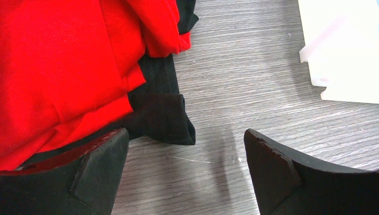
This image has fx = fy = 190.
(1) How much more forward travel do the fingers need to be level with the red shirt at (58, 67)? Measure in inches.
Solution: 0.5 inches
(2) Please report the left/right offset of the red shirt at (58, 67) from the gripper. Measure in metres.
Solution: Left 0.077 metres
